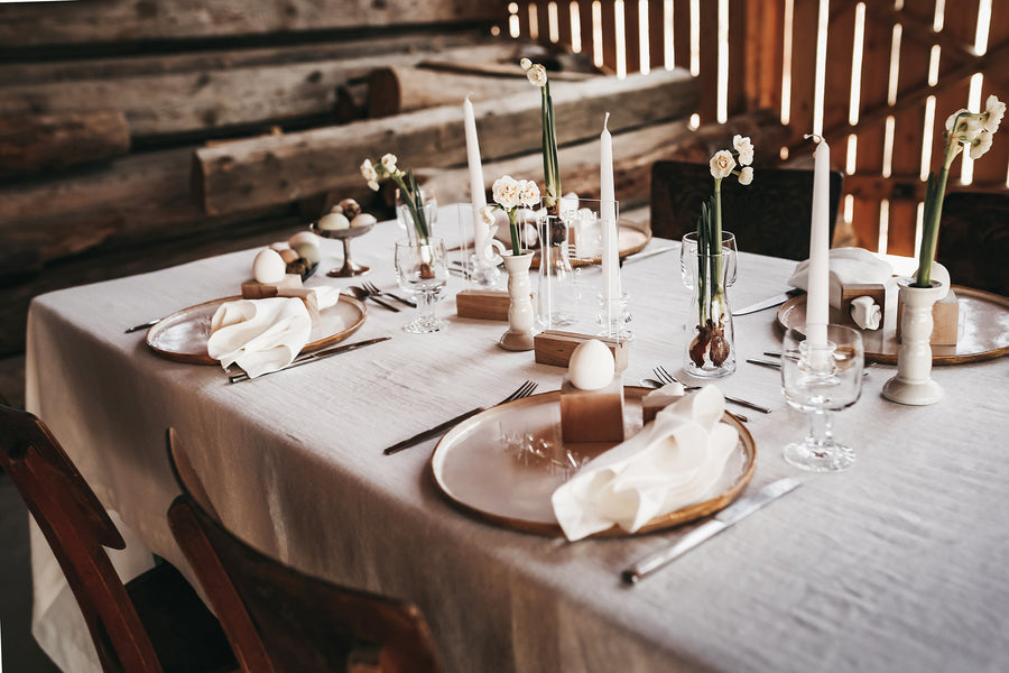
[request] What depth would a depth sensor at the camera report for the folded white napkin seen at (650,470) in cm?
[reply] 105.0 cm.
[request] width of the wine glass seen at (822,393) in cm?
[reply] 7.2 cm.
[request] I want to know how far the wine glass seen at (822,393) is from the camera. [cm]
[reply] 112.4 cm.
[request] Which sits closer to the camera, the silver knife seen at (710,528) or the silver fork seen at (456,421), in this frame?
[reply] The silver knife.
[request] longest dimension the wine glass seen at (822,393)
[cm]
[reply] 13.3 cm.
